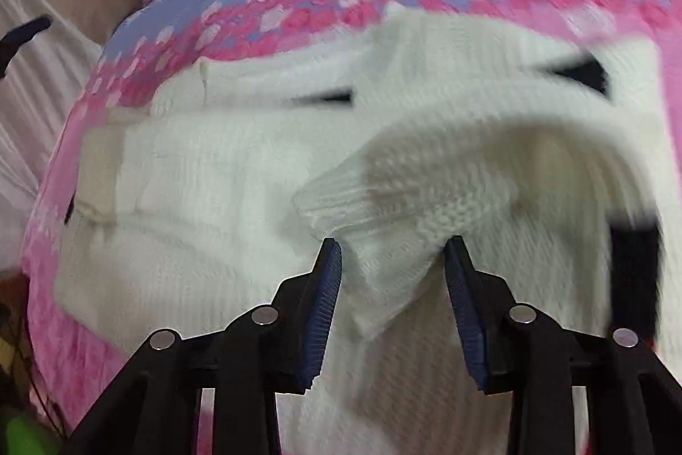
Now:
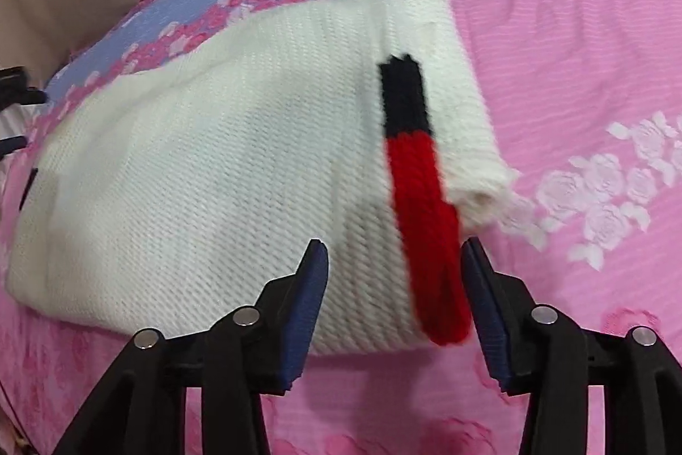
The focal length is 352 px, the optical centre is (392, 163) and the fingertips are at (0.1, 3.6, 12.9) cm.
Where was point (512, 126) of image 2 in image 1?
out of view
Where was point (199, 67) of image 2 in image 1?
[312, 79]
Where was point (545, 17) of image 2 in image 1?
out of view
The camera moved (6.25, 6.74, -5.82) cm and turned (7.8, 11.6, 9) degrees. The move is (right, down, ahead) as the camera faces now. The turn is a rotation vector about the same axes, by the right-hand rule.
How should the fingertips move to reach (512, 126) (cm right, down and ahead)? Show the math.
Same point in image 1: out of view, so can't triangulate
Depth ≈ 19.4 cm
Right of the camera ≈ 6.9 cm
Down from the camera ≈ -2.1 cm
From the fingertips = (right, down, depth) - fingertips = (6.9, -2.1, 19.4) - (0.1, 3.6, 12.9) = (6.8, -5.7, 6.5) cm
Between the fingers? no
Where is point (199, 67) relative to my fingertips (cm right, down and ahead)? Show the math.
Same point in image 1: (312, 79)
Lens distortion: too large to triangulate
Depth ≈ 25.5 cm
Right of the camera ≈ -16.2 cm
Down from the camera ≈ -8.1 cm
From the fingertips = (right, down, depth) - fingertips = (-16.2, -8.1, 25.5) - (0.1, 3.6, 12.9) = (-16.3, -11.7, 12.6) cm
Between the fingers? no
